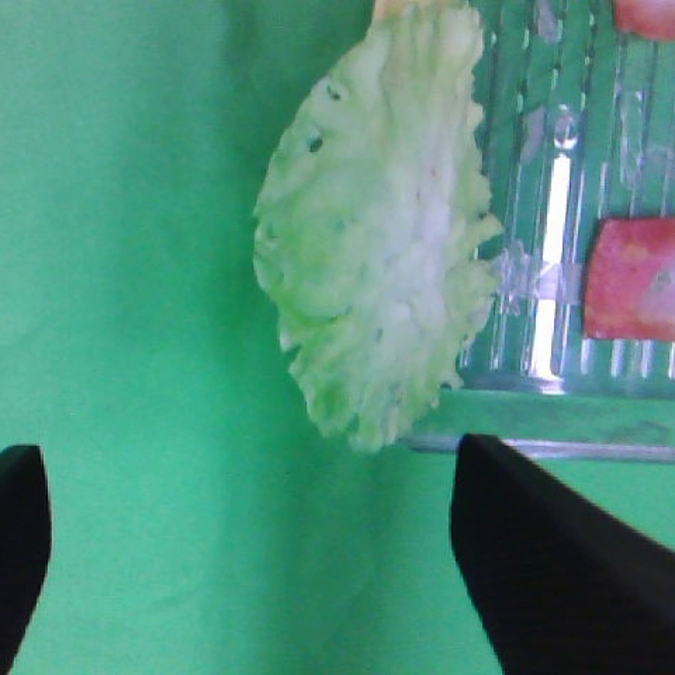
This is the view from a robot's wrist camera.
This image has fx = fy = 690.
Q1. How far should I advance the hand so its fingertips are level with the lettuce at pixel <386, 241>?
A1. 0.075 m more.

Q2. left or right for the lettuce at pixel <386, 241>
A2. The answer is right.

